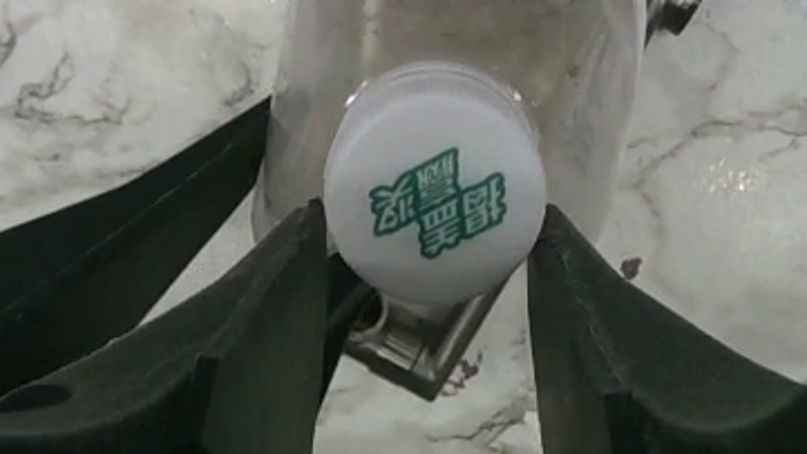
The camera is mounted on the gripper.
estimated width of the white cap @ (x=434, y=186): 0.03 m
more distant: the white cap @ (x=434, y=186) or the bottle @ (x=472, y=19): The bottle
